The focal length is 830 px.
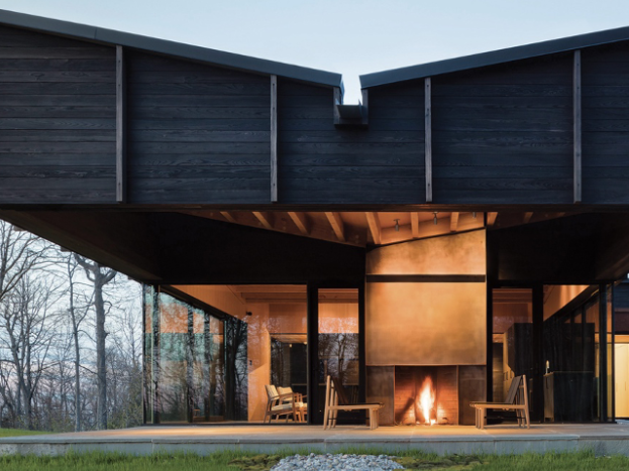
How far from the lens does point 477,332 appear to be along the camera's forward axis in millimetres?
12528

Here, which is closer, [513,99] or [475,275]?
[513,99]

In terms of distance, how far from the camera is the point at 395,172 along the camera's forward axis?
9.33 metres

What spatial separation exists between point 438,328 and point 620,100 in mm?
4744

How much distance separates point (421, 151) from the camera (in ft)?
30.6

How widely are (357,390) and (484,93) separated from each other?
635cm

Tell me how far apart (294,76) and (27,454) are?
17.4 feet

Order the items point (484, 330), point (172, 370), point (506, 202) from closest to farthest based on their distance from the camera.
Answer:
1. point (506, 202)
2. point (484, 330)
3. point (172, 370)

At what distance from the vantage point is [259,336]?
14569mm

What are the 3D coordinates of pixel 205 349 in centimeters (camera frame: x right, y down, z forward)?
(-190, 200, 1489)

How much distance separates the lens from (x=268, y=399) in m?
14.3

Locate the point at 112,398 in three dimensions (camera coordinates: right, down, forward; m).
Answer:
(-8.42, 6.86, 35.99)

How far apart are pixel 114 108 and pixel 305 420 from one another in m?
6.69

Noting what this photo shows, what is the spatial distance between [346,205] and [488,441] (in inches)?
124

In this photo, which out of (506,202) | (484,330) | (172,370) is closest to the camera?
(506,202)

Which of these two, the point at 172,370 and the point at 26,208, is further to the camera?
the point at 172,370

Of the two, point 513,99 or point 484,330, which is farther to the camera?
point 484,330

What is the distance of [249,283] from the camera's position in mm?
14556

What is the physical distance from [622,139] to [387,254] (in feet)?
15.3

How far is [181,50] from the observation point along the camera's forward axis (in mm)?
9473

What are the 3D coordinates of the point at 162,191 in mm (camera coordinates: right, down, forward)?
(-1693, -498, 9527)

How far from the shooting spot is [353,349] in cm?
1411

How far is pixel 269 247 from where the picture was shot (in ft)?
47.2
